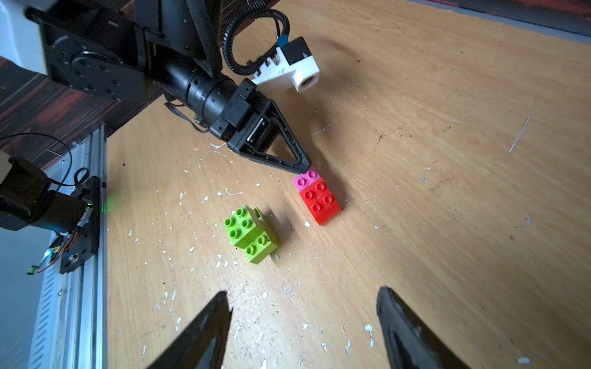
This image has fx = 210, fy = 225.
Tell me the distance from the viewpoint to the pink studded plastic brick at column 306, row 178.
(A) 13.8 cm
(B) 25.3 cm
(B) 25.3 cm

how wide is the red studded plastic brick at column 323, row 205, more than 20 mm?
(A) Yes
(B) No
(A) Yes

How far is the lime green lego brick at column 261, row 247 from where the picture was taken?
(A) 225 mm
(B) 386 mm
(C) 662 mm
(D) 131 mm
(A) 225 mm

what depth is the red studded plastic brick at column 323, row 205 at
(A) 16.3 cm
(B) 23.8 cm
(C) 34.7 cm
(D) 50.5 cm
(B) 23.8 cm

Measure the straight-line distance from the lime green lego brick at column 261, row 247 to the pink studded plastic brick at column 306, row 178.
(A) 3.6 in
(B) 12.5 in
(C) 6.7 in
(A) 3.6 in

